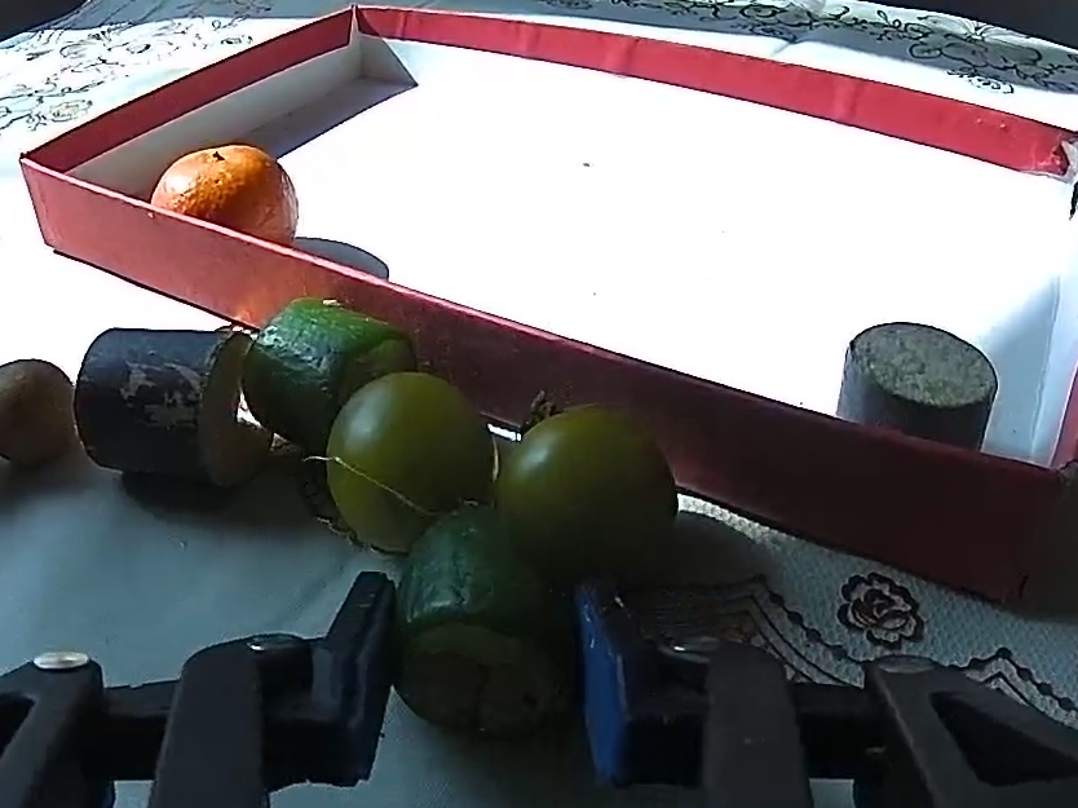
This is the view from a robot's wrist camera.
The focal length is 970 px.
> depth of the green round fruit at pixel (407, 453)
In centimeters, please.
Approximately 18.0cm.
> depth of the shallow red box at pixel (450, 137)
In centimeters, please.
Approximately 35.7cm.
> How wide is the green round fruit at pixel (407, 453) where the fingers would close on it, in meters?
Approximately 0.032m.
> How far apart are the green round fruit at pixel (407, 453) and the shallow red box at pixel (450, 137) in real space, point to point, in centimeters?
Approximately 20.5cm.
